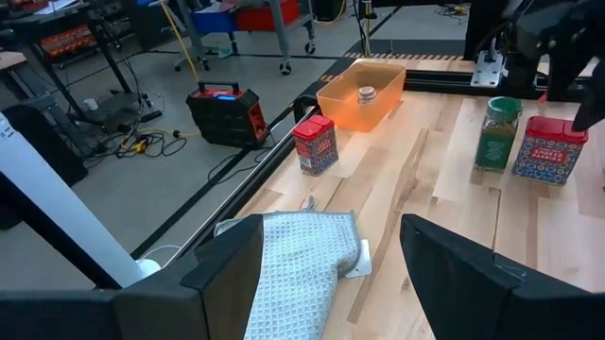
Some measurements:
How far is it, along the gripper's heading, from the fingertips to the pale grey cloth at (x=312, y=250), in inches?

9.2in ahead.

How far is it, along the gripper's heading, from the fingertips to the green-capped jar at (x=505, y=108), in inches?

12.9in ahead.

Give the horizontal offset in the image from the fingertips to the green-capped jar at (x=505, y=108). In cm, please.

Maybe 26.3cm to the right.

